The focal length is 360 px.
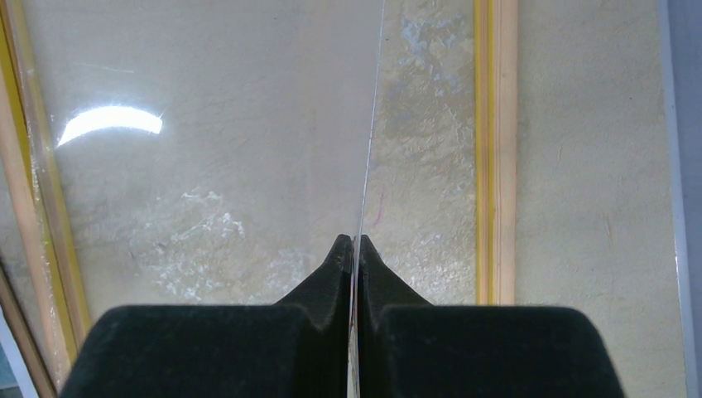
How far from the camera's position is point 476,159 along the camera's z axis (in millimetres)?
244

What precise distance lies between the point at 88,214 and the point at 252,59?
0.540 feet

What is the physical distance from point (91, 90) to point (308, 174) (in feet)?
0.522

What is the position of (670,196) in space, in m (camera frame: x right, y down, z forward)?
(0.217, -0.006, 0.246)

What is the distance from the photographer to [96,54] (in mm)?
239

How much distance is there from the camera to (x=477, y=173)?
24.6 cm

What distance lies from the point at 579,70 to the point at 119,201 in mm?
329

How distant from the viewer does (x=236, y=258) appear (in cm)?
26.3

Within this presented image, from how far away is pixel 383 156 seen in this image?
246 millimetres

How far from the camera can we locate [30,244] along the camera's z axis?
0.867ft

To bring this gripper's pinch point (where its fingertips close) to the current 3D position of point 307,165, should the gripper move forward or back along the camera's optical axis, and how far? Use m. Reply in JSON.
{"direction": "forward", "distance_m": 0.099}

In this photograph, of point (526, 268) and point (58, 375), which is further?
point (58, 375)

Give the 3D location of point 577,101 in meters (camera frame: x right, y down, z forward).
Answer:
(0.146, -0.068, 0.236)

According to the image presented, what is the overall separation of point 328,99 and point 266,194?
0.255 feet

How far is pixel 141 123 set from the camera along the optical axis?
247 mm

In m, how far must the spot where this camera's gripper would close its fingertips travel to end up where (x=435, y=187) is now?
0.117

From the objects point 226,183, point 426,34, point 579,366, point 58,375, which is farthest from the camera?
point 58,375

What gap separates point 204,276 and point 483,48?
251 millimetres

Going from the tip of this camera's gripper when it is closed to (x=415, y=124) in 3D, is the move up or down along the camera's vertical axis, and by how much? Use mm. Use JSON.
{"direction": "up", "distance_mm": 69}

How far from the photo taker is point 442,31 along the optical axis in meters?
0.231

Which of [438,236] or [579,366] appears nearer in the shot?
[579,366]

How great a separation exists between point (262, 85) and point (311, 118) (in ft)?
0.130

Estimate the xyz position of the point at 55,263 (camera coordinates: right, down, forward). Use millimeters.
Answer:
(-227, 44, 266)

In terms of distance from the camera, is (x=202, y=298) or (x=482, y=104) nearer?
(x=482, y=104)

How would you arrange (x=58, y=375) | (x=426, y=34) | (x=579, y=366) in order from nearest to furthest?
(x=579, y=366), (x=426, y=34), (x=58, y=375)

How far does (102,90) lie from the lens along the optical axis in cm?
24.3

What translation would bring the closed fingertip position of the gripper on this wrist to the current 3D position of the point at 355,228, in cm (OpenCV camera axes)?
(0.0, 0.1, 10.6)
